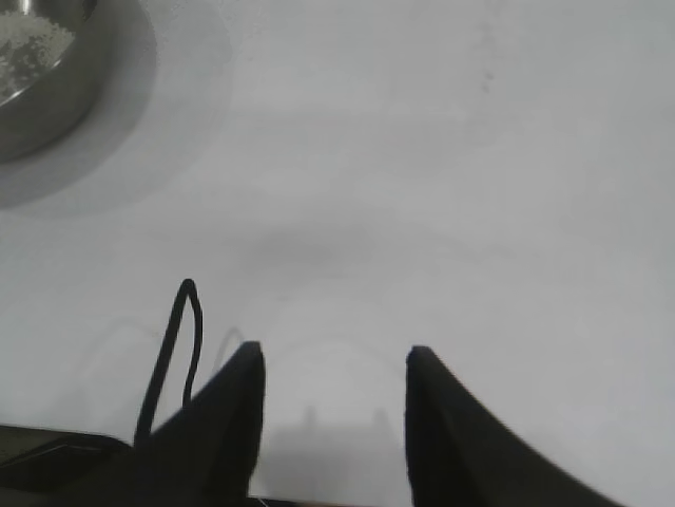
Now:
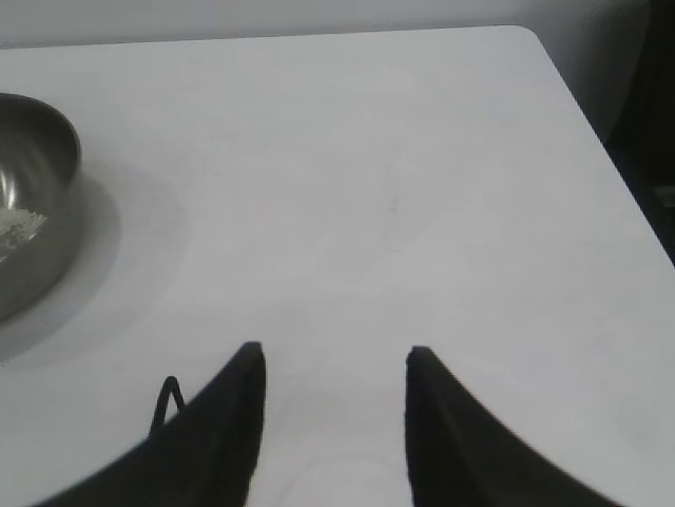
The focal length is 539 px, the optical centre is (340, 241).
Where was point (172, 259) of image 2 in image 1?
[214, 112]
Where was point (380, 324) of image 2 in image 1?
[444, 234]
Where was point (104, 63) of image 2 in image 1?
out of view
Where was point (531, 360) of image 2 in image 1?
[610, 306]
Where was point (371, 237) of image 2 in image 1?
[451, 122]
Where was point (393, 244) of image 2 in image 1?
[477, 136]
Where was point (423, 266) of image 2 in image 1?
[507, 170]
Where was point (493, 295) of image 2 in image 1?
[583, 220]
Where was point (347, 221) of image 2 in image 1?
[425, 96]
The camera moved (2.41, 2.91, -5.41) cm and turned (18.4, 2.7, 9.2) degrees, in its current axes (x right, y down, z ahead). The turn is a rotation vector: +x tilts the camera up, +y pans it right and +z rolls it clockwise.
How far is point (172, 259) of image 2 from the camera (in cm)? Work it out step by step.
Match in image 1: (214, 112)
Lens distortion: small
Without the rotation = (214, 112) rotated by (-18.4, -2.7, -9.2) degrees = (184, 310)
Disparity in y = 310 − 259 = 51 px
Pixels from centre = 310 − 241 = 69 px
Depth = (focal length × move down − pixels from centre × move ahead) / disparity = (539 × 2.91 − 69 × (-5.41)) / 51 = (1568.49 − (-373.29)) / 51 = 1941.78 / 51 = 38.1 cm
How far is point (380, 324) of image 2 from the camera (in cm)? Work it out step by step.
Match in image 1: (444, 234)
Lens distortion: small
Without the rotation = (444, 234) rotated by (-18.4, -2.7, -9.2) degrees = (434, 396)
Disparity in y = 396 − 324 = 72 px
Pixels from centre = 396 − 241 = 155 px
Depth = (focal length × move down − pixels from centre × move ahead) / disparity = (539 × 2.91 − 155 × (-5.41)) / 72 = (1568.49 − (-838.55)) / 72 = 2407.04 / 72 = 33.4 cm
